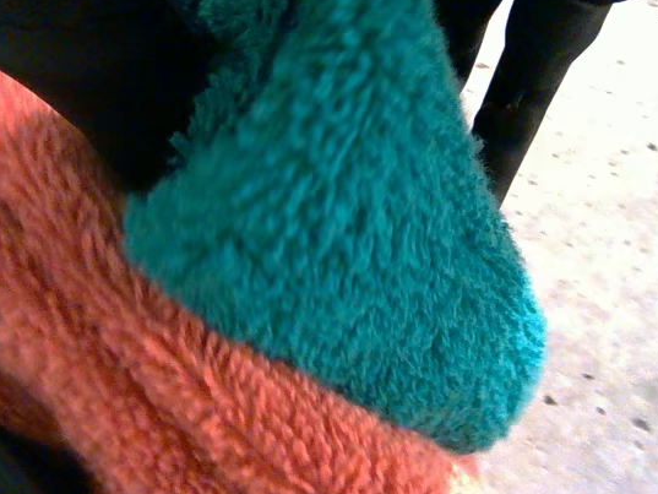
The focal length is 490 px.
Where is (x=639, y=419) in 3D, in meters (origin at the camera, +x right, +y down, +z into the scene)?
(0.264, 0.147, 0.419)

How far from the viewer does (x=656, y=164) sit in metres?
0.47

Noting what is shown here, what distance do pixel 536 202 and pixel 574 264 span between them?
0.07m

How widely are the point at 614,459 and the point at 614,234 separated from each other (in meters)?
0.20

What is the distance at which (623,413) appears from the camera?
16.61 inches

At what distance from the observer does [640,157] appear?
0.47 m

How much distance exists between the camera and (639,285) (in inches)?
17.52

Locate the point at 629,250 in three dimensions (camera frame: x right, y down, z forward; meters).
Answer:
(0.276, 0.003, 0.453)

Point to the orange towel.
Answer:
(167, 421)

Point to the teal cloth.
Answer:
(349, 226)

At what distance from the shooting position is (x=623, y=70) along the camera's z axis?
0.49m

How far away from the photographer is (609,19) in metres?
0.51

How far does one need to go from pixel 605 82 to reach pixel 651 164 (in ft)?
0.31

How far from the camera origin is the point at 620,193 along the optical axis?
0.47m

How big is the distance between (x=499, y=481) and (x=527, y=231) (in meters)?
0.23

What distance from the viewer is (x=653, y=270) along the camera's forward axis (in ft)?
1.47
